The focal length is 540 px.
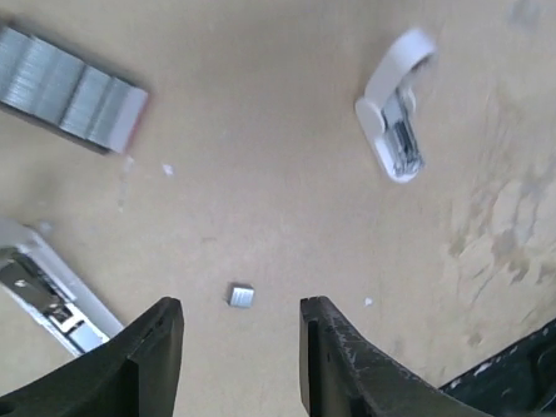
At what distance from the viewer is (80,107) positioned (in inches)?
10.63

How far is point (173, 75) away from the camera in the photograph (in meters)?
0.292

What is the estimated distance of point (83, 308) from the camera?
0.280m

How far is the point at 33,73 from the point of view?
259 millimetres

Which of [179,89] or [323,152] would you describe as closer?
[179,89]

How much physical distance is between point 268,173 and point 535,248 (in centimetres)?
23.6

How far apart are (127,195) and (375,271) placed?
17.3 centimetres

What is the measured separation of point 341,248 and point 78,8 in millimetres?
207

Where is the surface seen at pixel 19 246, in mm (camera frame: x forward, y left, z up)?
(234, 113, -16)

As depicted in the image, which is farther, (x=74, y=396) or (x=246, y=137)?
(x=246, y=137)

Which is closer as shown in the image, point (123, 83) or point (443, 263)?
point (123, 83)

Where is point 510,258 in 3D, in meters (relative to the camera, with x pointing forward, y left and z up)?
(0.414, -0.179, -0.039)

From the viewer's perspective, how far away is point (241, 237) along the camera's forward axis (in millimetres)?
324

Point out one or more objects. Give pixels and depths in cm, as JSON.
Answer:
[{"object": "staples", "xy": [60, 88], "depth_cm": 26.5}]

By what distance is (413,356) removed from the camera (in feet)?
1.296

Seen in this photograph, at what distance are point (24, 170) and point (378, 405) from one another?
247 millimetres

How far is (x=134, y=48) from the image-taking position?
0.925 feet

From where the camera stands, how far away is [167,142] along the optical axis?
29.7 centimetres
